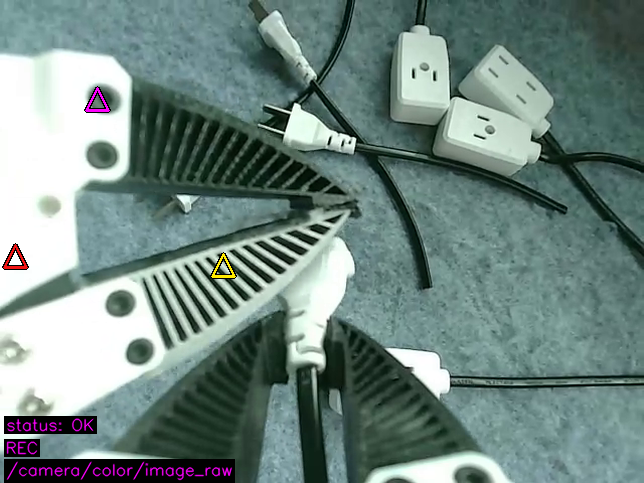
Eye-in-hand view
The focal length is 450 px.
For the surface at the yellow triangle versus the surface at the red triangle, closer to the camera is the surface at the red triangle.
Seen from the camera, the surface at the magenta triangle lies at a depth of 82 millimetres.
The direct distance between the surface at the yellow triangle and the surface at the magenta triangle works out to 41 millimetres.
